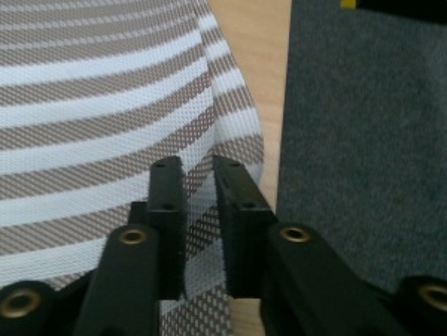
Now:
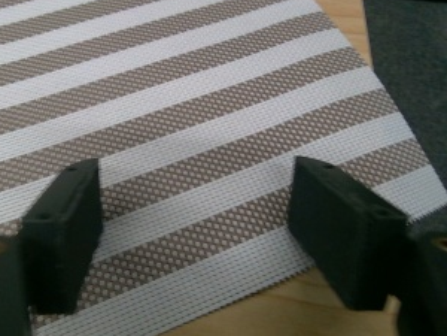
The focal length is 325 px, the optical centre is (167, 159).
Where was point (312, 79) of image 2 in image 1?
hidden
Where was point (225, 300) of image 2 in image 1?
out of view
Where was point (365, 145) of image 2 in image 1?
hidden
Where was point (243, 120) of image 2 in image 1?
hidden
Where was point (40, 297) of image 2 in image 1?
on the gripper
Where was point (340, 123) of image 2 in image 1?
hidden
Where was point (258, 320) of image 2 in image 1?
out of view
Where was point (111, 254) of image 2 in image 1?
hidden
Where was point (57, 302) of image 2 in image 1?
on the gripper
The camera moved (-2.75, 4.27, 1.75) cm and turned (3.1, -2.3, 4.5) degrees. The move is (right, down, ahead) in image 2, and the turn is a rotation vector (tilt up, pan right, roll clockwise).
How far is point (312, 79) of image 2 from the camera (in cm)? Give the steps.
Match in image 1: hidden, so can't triangulate
Depth by eye ≈ 13.3 cm
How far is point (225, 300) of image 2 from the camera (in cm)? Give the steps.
Match in image 1: out of view, so can't triangulate
Depth by eye ≈ 9.8 cm
